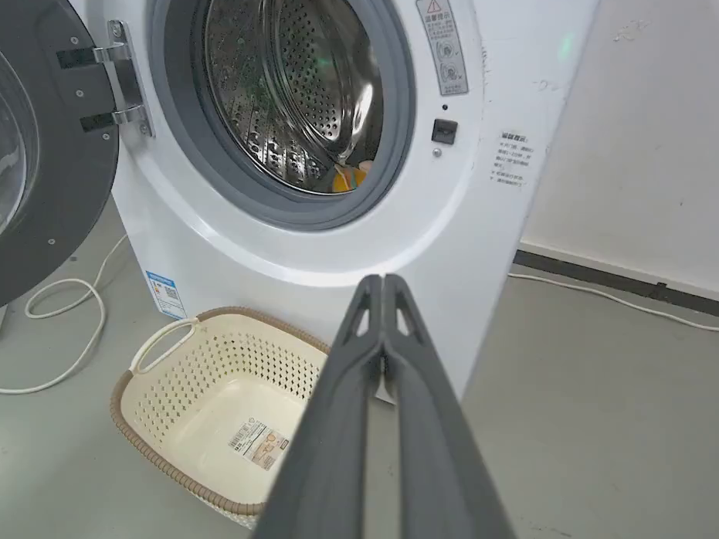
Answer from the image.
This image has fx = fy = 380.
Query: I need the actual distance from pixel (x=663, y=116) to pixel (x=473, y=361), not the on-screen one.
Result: 61.3 centimeters.
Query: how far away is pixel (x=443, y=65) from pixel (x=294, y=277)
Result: 33.8 centimeters.
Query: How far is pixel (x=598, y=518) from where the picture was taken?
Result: 52.1 centimeters.
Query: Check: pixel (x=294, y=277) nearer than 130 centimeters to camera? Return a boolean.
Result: True
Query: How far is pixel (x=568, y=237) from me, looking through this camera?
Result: 87.4 centimeters.
